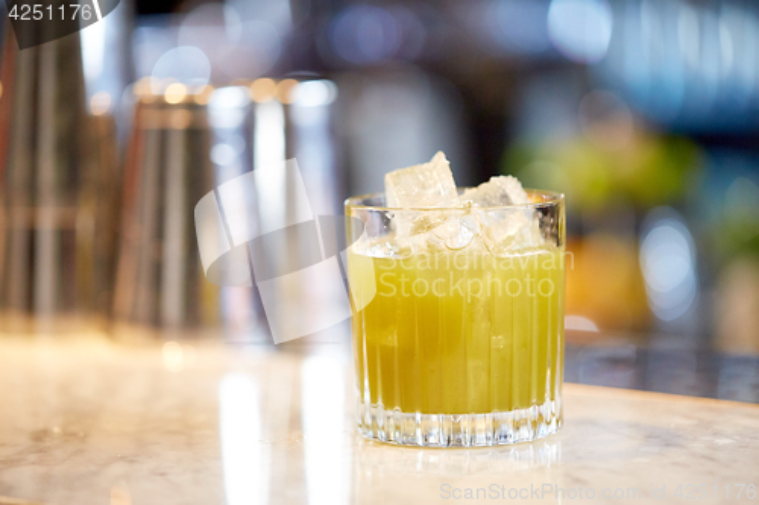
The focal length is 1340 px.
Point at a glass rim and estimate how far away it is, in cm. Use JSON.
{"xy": [532, 205], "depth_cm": 49.9}
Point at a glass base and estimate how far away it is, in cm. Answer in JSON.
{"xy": [459, 426], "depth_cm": 50.1}
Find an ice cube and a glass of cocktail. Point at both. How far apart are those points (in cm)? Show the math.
Ice cube: pixel (421, 196), depth ≈ 51.2 cm
Glass of cocktail: pixel (459, 320), depth ≈ 49.9 cm
Difference in the image plane ≈ 4.9 cm
Depth difference = 51.2 - 49.9 = 1.3 cm
Total distance = √(difference in the image plane² + depth difference²) = √(4.9² + 1.3²) = 5.1 cm
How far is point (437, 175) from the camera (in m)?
0.516
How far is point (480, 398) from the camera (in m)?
0.500
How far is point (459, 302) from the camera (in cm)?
49.8
